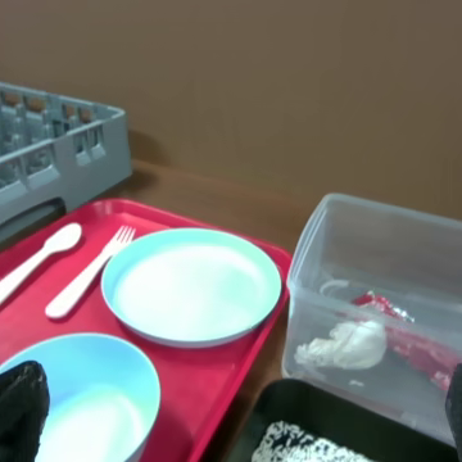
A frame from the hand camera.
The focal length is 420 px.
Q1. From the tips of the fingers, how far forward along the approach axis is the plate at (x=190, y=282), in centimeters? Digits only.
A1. 31.4

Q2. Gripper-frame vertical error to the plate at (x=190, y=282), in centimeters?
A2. down: 16.8

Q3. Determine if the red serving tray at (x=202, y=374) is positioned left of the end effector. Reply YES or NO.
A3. YES

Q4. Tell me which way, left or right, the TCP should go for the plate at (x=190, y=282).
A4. left

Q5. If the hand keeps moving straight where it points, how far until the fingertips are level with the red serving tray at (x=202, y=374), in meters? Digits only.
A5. 0.198

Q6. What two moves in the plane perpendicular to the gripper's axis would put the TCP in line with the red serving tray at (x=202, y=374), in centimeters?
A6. left: 4.0, down: 18.7

